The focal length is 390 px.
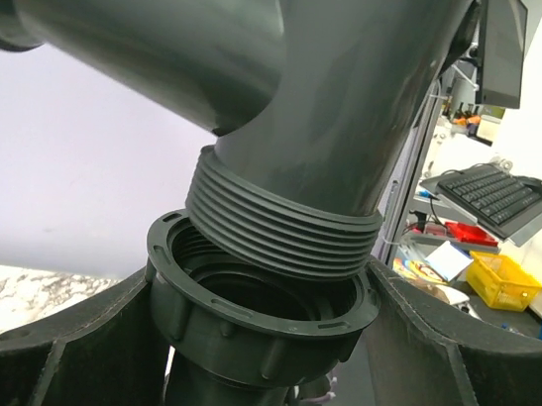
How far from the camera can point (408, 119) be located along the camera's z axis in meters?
0.097

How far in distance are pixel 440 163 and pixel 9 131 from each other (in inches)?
136.58

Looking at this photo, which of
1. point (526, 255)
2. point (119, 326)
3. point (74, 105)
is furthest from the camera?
point (526, 255)

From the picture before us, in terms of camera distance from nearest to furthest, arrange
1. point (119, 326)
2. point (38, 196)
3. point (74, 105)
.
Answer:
1. point (119, 326)
2. point (74, 105)
3. point (38, 196)

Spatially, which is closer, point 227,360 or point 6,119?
point 227,360

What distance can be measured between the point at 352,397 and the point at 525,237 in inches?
26.54

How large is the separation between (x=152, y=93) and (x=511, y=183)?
0.910 metres

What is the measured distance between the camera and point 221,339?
0.092 meters

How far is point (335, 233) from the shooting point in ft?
0.327

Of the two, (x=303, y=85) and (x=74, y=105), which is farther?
(x=74, y=105)

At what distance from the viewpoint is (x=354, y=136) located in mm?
92

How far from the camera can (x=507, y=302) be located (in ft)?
8.502

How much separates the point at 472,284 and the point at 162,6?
3.206m

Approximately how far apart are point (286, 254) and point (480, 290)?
3094 mm

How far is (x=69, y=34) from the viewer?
90 mm

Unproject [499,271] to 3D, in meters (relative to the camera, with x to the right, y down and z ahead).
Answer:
(1.655, 0.497, 2.706)

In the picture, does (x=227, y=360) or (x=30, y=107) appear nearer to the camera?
(x=227, y=360)

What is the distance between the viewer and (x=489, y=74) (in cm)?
63.2

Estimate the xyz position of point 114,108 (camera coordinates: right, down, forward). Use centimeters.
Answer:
(-31.8, -19.2, 80.6)

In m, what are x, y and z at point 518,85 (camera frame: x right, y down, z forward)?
(0.514, -0.243, 0.784)

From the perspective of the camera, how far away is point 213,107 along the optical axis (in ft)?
0.313

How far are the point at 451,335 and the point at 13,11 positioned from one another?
0.116m

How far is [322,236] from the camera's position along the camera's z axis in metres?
0.098
